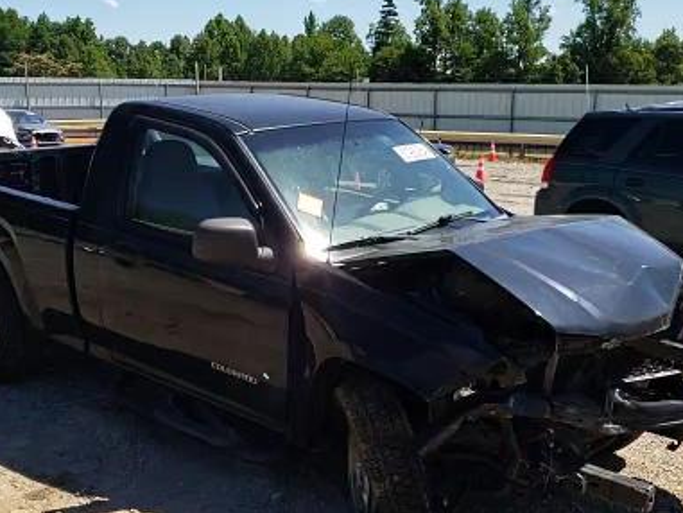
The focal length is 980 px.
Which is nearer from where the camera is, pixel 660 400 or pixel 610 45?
pixel 660 400

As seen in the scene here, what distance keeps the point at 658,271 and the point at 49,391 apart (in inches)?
155

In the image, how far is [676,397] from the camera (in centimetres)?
451

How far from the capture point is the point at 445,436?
13.3 feet

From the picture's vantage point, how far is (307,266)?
445 centimetres

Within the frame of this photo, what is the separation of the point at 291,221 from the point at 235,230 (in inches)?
13.9

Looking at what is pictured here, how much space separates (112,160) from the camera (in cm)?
555

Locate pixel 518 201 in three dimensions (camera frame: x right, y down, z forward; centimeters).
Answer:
(314, -96, 1769)

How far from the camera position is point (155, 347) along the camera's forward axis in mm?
5230

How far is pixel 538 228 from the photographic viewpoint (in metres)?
4.71

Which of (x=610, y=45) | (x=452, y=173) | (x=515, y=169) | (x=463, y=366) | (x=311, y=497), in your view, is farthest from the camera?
(x=610, y=45)

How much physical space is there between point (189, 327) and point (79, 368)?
7.28ft

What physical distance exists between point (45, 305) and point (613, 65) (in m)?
73.8

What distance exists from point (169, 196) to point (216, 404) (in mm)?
1149

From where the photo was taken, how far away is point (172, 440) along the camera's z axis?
18.2 ft

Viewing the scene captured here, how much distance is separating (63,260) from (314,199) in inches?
68.9

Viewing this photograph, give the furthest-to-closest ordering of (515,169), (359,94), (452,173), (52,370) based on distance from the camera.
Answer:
1. (359,94)
2. (515,169)
3. (52,370)
4. (452,173)

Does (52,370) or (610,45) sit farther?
(610,45)

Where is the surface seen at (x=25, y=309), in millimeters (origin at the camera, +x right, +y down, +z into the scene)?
(-2001, 334, 6142)

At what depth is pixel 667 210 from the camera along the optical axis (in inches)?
391

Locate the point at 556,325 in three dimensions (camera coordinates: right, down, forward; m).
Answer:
(0.83, 0.27, 3.85)

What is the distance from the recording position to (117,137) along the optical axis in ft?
18.3
